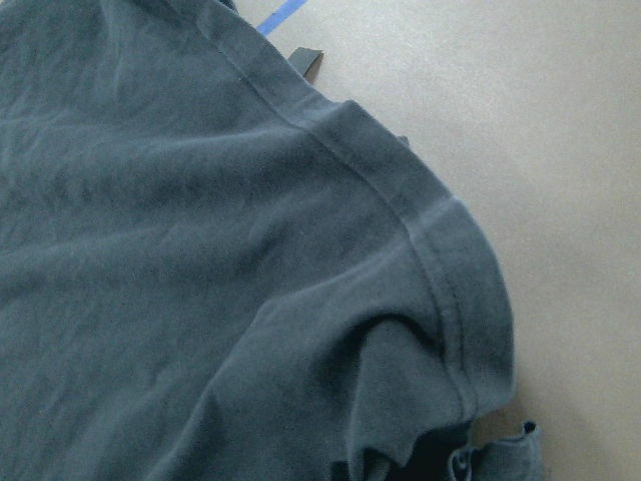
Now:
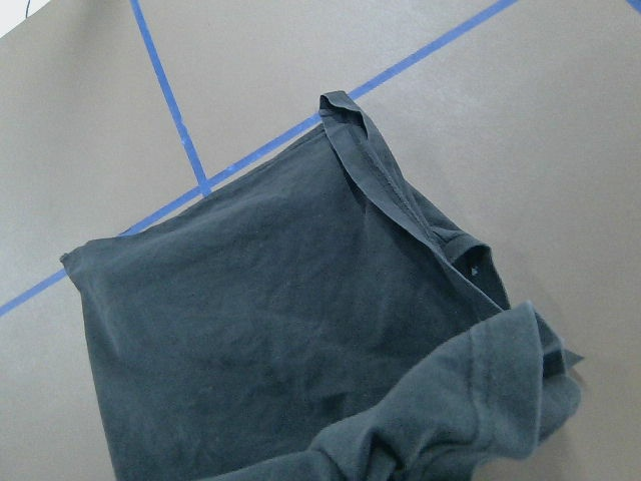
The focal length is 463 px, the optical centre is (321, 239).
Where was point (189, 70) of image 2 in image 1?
out of view
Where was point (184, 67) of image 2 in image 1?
out of view
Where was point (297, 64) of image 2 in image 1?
out of view
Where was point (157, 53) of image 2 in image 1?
out of view
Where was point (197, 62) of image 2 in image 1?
out of view
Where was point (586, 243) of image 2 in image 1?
out of view
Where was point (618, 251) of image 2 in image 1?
out of view
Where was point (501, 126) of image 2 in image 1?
out of view
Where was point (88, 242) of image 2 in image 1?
out of view
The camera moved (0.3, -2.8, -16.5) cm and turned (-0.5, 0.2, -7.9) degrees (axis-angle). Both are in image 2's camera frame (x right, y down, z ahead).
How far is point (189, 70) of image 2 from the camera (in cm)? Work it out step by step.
Match in image 1: out of view, so can't triangulate
Estimated depth ≈ 50.4 cm
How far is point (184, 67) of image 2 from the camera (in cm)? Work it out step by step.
Match in image 1: out of view, so can't triangulate
Estimated depth ≈ 50.7 cm
